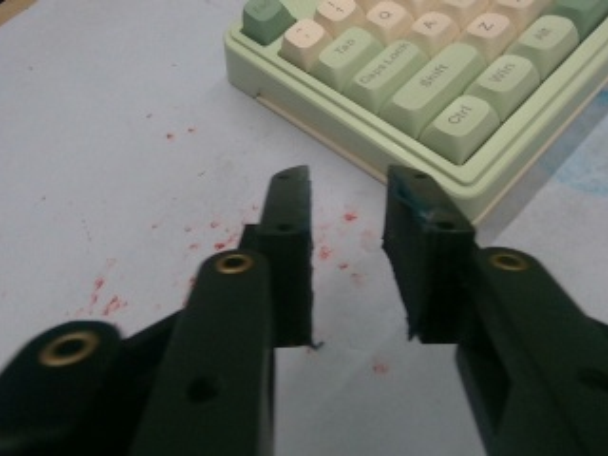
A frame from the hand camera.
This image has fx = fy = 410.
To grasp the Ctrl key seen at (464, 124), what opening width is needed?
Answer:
The Ctrl key seen at (464, 124): about 0.9 in.
